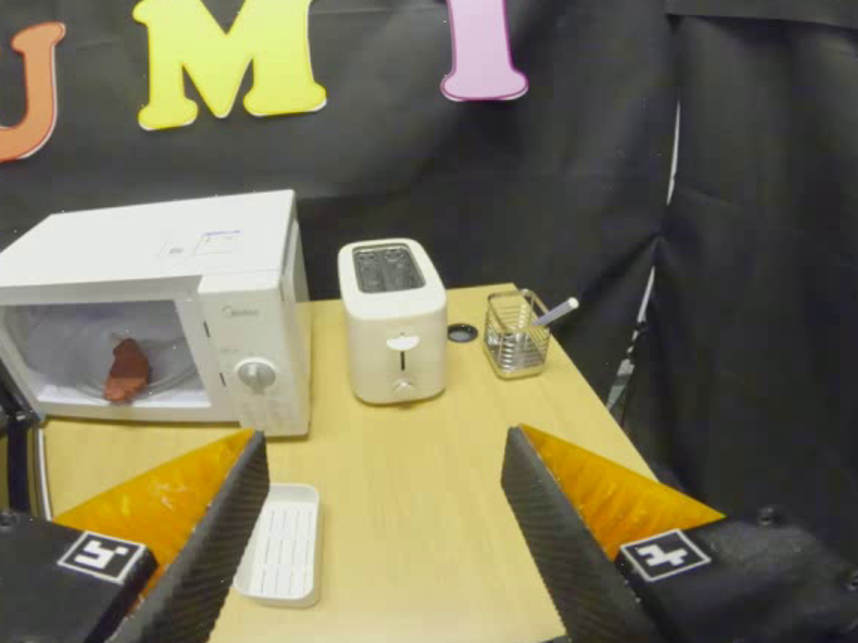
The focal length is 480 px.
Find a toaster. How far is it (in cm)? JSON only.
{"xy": [390, 321], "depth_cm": 56.2}
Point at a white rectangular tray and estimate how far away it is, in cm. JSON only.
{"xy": [282, 545], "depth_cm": 38.4}
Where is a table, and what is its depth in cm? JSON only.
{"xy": [423, 481], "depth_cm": 48.3}
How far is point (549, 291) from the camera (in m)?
1.047
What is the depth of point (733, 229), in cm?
76.4
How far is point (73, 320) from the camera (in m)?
0.627
